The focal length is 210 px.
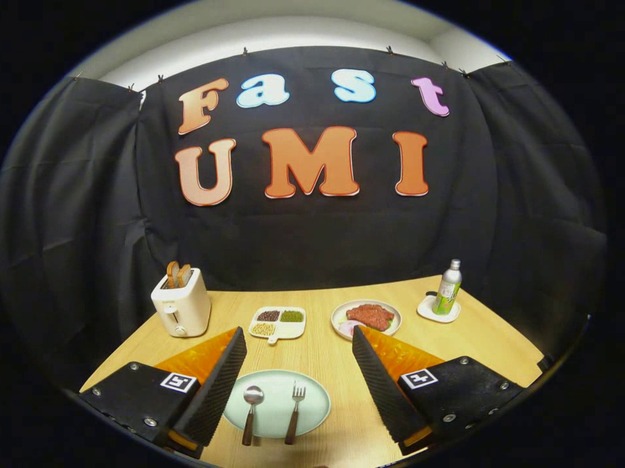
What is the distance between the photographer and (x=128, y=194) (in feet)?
2.37

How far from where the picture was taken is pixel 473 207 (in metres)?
0.80

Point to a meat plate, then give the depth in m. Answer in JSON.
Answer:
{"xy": [366, 318], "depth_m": 0.535}

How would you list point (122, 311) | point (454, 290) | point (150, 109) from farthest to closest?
point (150, 109), point (122, 311), point (454, 290)

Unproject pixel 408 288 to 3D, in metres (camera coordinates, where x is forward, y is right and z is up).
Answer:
(0.736, 0.372, -0.237)

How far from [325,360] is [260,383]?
162 mm

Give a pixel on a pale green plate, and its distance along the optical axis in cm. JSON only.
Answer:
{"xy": [311, 396], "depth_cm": 28.3}

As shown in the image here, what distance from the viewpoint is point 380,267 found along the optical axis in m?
0.86

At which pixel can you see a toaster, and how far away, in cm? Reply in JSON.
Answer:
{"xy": [181, 309], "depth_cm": 42.8}

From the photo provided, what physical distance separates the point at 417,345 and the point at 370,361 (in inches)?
18.31

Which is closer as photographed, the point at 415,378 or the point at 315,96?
the point at 415,378

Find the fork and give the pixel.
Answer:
(292, 426)

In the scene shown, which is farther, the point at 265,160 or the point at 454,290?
the point at 265,160

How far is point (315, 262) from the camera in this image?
0.85 metres

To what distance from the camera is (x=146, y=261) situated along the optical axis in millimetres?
799

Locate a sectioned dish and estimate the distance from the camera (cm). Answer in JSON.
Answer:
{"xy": [277, 322], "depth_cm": 54.4}

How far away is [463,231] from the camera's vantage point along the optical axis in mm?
827

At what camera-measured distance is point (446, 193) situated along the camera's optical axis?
787 millimetres

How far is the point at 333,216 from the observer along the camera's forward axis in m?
0.81

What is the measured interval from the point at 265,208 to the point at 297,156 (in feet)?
0.87

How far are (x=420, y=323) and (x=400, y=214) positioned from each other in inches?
19.34

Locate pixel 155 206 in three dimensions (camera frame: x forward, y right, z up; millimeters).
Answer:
(794, -730, 160)

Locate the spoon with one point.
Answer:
(251, 413)
